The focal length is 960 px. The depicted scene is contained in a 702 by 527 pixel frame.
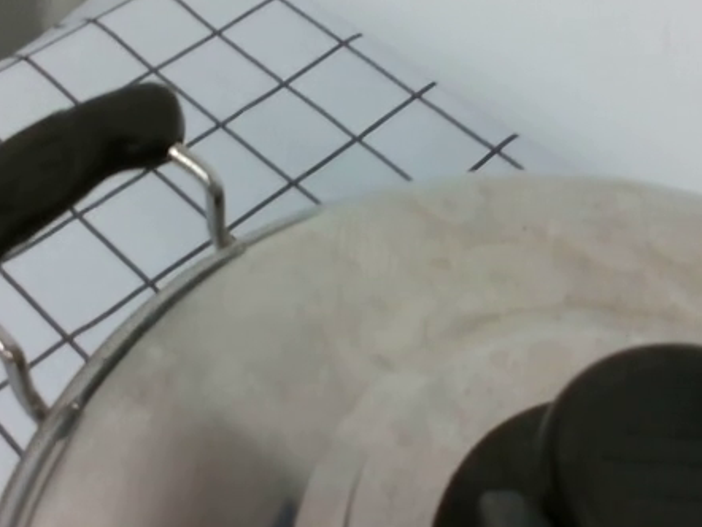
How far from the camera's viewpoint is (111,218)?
43.8 centimetres

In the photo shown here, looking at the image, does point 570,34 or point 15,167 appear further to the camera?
point 570,34

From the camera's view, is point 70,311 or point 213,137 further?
point 213,137

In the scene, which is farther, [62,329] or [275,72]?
[275,72]

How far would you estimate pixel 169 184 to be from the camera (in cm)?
45.3

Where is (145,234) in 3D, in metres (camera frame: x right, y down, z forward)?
(-0.093, -0.013, 0.432)

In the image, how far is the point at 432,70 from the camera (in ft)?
1.711

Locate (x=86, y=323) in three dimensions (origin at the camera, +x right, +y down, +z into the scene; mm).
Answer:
(-111, 25, 398)

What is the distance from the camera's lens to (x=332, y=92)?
20.09 inches

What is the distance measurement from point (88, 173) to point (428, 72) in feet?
1.058

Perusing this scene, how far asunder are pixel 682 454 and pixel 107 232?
34.4cm

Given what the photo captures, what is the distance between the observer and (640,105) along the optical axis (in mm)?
443

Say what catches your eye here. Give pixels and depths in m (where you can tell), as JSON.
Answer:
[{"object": "lid", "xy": [324, 362]}, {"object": "handle", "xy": [24, 205], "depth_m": 0.218}]

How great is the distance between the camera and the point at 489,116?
0.508m

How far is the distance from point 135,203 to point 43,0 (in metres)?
0.271

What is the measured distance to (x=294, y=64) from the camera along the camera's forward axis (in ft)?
1.713

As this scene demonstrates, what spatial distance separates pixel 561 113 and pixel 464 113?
5.3 centimetres

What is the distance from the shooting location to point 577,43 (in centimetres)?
44.7
